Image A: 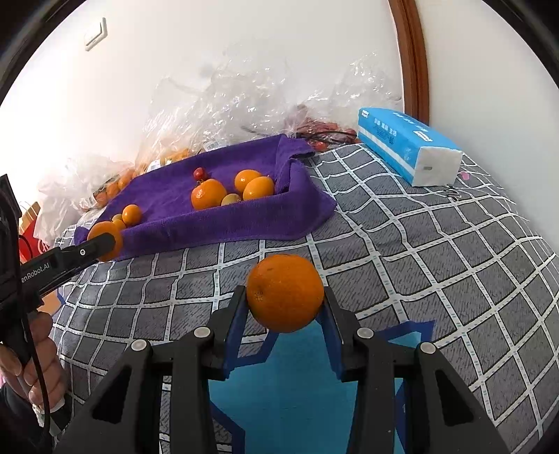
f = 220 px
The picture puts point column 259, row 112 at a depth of 32.4 cm.
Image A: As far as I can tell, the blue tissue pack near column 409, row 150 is 20.1 cm from the camera.
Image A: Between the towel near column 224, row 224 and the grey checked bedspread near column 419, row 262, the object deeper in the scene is the towel.
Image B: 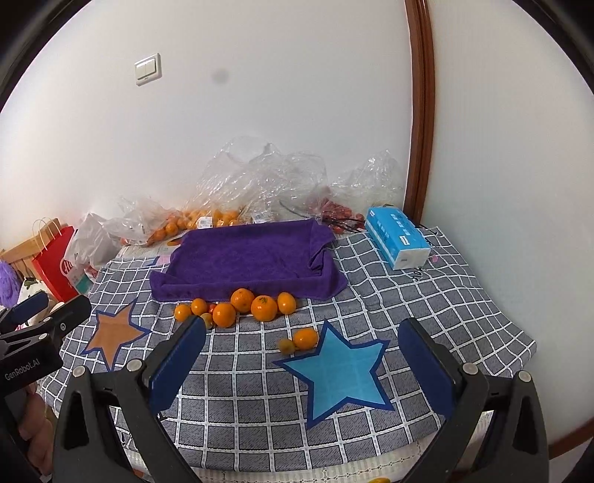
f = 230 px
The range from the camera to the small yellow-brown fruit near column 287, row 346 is 31.3 cm.
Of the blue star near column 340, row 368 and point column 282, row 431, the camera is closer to point column 282, row 431.
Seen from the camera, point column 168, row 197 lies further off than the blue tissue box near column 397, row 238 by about 20.6 cm.
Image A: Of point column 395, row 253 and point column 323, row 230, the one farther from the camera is point column 323, row 230.
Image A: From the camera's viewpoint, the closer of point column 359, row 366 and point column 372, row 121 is point column 359, row 366.
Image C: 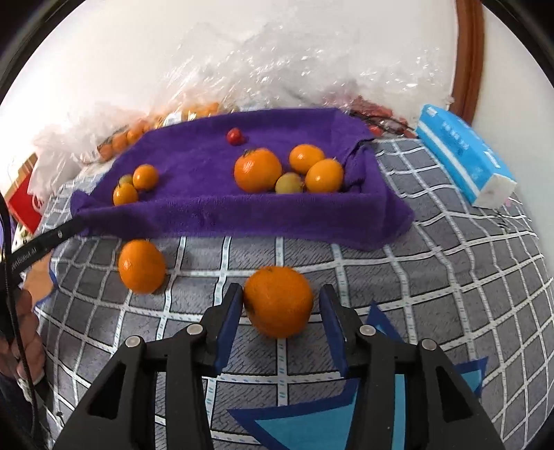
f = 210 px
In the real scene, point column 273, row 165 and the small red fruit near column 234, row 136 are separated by 11.8 cm, point to point.
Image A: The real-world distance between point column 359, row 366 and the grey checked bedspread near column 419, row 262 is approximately 11.5 cm.
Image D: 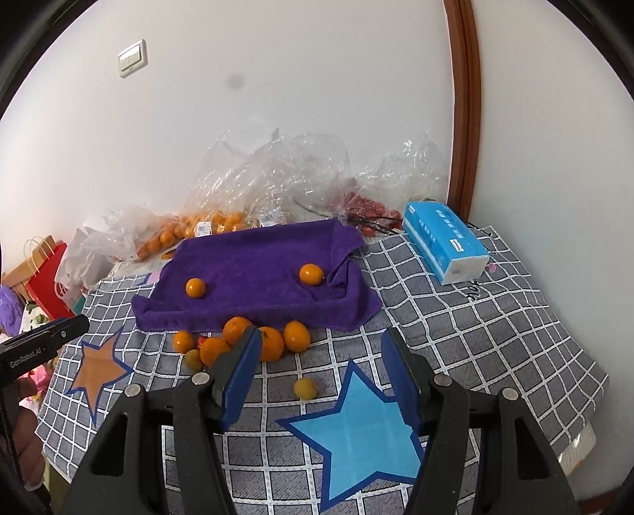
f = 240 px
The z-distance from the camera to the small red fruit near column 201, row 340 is 28.8 cm.
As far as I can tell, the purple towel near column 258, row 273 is 40.6 cm from the camera.
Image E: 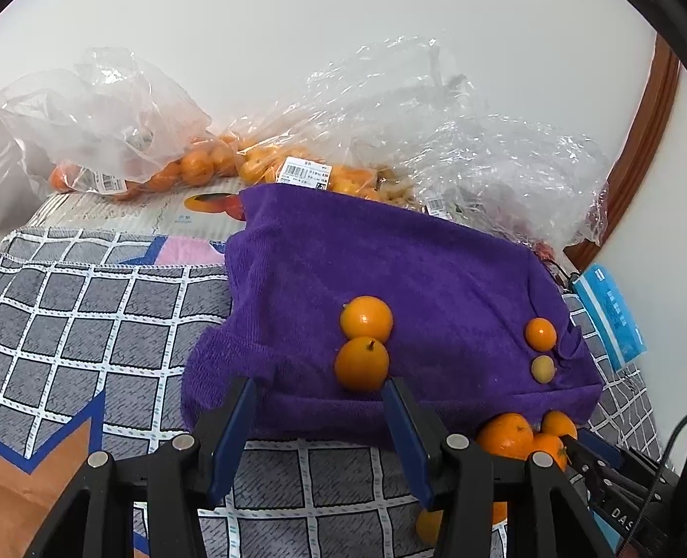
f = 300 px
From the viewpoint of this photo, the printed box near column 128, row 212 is 23.7 cm away.
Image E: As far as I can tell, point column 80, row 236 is 19.3 cm from the camera.
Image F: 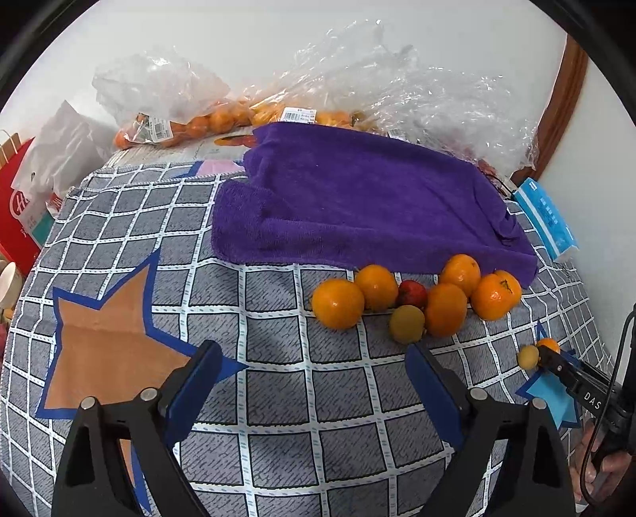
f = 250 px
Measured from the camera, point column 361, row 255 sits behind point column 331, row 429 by 6.0 cm.
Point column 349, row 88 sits 30.2 cm from the camera.
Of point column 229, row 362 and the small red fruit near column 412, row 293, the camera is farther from the small red fruit near column 412, row 293.
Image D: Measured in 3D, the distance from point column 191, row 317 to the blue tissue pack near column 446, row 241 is 38.3 cm.
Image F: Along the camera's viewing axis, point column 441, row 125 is 29.1 cm out.
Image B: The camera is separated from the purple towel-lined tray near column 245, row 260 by 49.3 cm.
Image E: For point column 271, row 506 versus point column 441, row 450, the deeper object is point column 271, row 506.
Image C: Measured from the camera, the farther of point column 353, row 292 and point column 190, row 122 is point column 190, row 122.
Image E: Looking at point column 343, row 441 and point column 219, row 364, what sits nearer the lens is point column 219, row 364.
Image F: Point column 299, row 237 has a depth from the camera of 16.7 cm.
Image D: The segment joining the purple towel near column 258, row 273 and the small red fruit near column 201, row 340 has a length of 15.6 cm.
